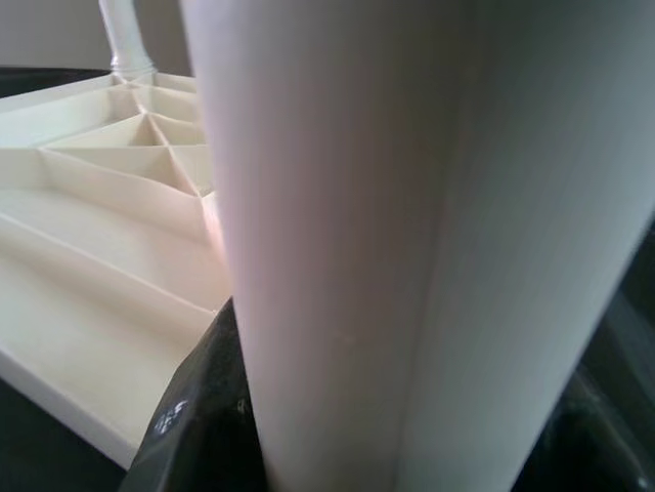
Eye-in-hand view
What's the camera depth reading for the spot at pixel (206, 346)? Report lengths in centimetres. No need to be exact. 7
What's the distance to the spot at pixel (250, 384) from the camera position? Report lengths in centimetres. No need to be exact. 6
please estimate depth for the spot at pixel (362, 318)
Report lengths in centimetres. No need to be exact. 6
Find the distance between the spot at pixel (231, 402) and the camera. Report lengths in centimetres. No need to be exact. 6
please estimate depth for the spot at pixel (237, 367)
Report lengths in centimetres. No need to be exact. 6
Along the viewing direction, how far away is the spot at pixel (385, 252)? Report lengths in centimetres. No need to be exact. 5
